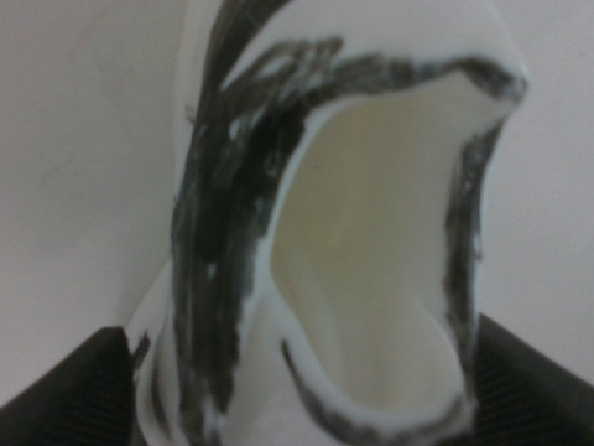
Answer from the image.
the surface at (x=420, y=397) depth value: 0.121 metres.
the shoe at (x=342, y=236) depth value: 0.120 metres.
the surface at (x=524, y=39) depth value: 0.114 metres.
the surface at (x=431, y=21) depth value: 0.107 metres.
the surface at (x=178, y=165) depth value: 0.112 metres.
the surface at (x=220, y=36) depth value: 0.101 metres.
